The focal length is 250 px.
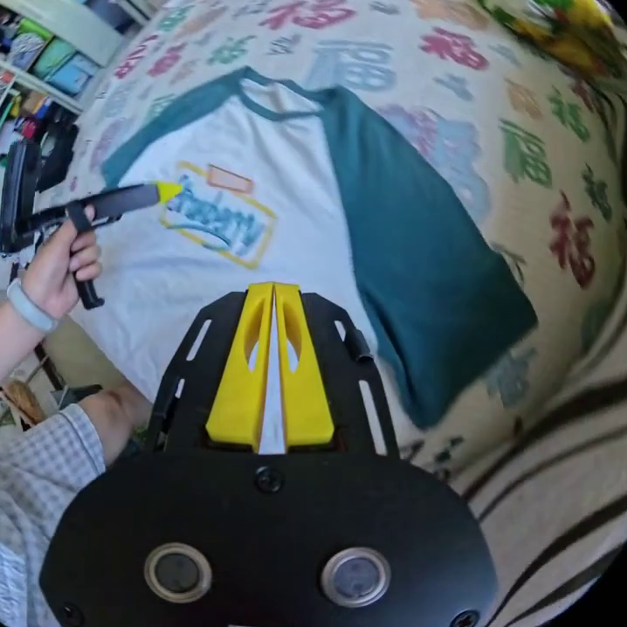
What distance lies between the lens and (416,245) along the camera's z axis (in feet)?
1.00

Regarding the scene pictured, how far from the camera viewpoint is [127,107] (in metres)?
0.43

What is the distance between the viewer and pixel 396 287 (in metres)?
0.31

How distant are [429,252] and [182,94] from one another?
62.2 centimetres

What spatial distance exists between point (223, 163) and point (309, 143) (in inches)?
6.01

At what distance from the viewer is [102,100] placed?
18.18 inches

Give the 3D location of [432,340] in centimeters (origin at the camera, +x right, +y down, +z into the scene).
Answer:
(15.6, 3.6, 30.6)

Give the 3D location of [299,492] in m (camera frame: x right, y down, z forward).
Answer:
(-0.002, 0.039, 0.046)

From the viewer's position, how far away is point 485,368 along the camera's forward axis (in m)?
0.29

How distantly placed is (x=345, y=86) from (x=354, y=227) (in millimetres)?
271

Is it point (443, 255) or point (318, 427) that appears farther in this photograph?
point (443, 255)

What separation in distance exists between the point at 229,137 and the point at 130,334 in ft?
1.39

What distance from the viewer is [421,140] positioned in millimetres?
297

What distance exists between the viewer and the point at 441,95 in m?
0.28

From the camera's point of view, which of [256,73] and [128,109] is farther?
[128,109]

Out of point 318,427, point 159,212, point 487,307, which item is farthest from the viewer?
point 159,212

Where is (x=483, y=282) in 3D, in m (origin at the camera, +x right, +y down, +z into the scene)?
(0.231, -0.036, 0.292)

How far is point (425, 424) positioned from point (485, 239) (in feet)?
0.86

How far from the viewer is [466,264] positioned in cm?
29.5

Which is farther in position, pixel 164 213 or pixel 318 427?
pixel 164 213

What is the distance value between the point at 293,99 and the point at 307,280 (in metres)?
0.32

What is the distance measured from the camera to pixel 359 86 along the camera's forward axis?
0.31m

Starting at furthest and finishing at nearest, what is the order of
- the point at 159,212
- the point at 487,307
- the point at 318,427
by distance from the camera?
the point at 159,212, the point at 487,307, the point at 318,427
